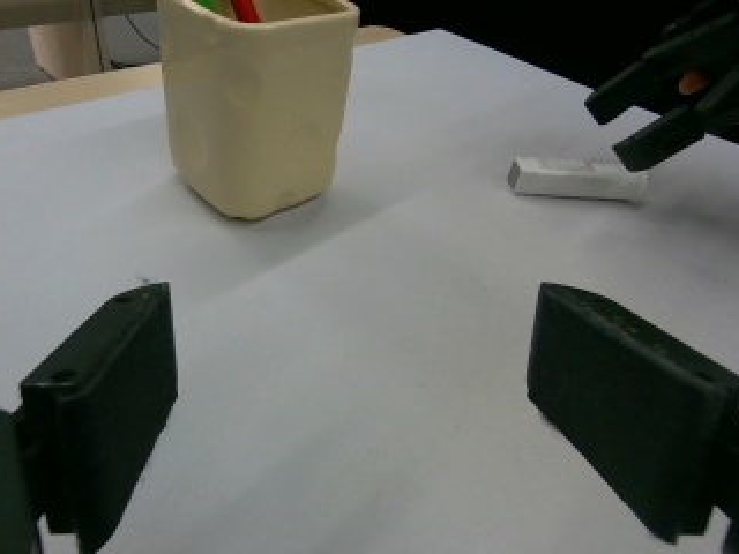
Prompt: If this picture were rotated 180 degrees, would the tube end up to the right or left of the cup?
Response: left

Prompt: To bring the cup to the middle of the view, should the viewport pan right or left?
Response: left

Prompt: Would panning the wrist camera slightly right bring the tube nearer the image centre?
Response: yes

